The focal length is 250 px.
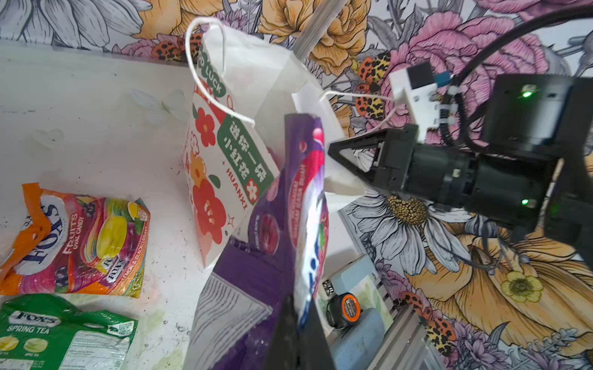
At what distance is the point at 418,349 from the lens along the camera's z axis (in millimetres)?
628

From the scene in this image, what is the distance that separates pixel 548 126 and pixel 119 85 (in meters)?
0.620

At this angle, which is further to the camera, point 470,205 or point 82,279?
point 82,279

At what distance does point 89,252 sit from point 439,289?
0.687m

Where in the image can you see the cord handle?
[197,80]

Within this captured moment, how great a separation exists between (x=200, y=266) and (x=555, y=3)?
0.705 meters

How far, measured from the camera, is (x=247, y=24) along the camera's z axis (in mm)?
609

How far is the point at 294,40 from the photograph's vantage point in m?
0.731

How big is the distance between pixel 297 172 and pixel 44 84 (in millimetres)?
532

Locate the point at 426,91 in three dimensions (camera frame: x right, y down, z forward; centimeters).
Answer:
(14.6, -9.9, 27.7)

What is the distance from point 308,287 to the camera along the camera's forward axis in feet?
0.275

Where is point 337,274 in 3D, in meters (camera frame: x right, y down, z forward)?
(0.082, 0.165, 0.523)

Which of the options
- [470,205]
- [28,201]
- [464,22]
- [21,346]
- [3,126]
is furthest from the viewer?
[464,22]

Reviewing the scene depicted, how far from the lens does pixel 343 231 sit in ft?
2.152

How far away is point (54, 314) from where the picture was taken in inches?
11.92

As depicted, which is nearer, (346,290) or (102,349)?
(102,349)

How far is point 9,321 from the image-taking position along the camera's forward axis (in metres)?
0.277

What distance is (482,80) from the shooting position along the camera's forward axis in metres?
0.480
